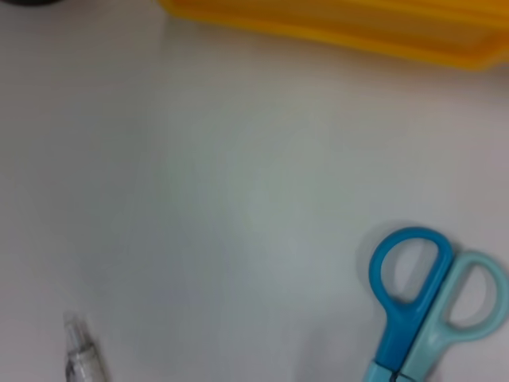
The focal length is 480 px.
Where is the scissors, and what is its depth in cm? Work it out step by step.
Pixel: (417, 336)
Edge pixels: (435, 364), (441, 234)
Size in the image = √((441 − 435)² + (364 − 234)²) = 130 px
Real size ≈ 5.0 cm
Distance from the camera = focal length × real size ÷ size in the image = 480 × 5.0 ÷ 130 = 18.5 cm
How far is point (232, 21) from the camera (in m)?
0.182
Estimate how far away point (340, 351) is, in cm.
19.2
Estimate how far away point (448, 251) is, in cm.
18.5
